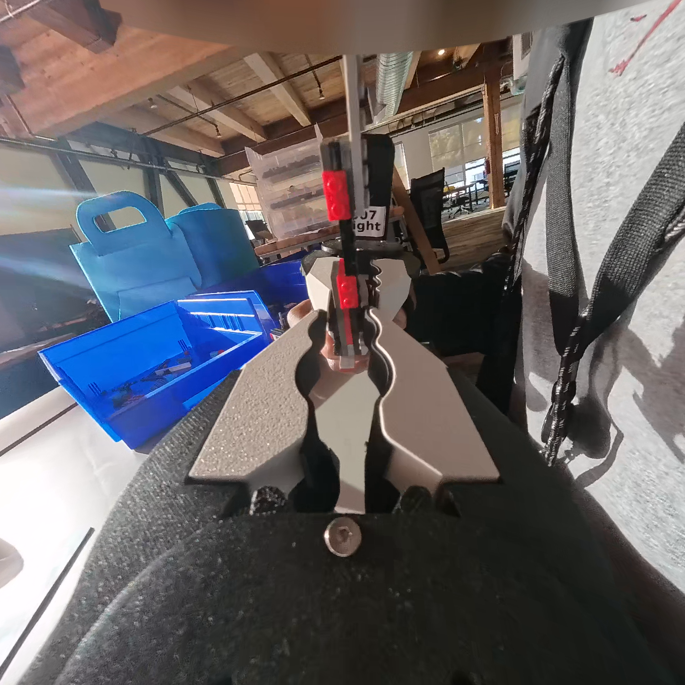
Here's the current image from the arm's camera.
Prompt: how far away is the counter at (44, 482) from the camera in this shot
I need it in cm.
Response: About 30.6 centimeters.

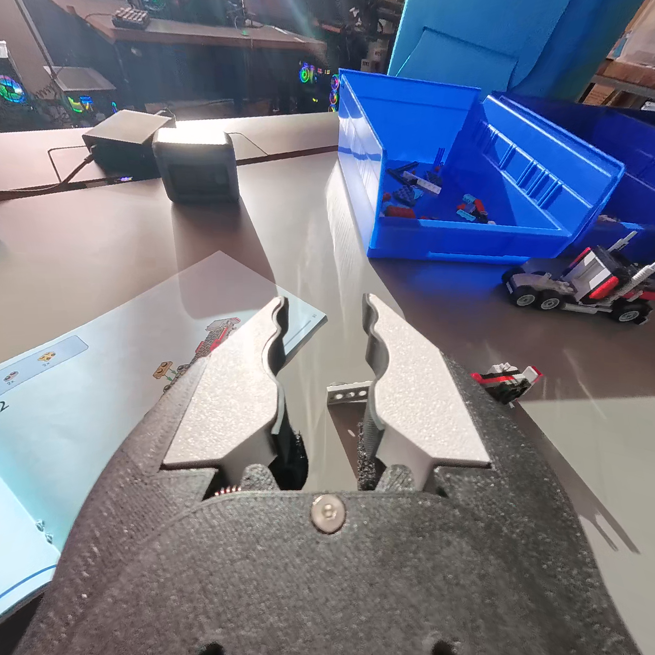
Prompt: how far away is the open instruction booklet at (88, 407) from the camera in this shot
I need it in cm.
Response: About 16.1 centimeters.

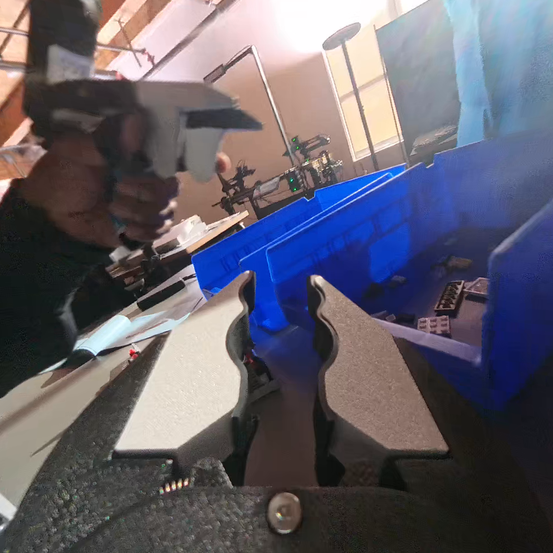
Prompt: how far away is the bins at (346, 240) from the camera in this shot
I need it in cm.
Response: About 33.9 centimeters.

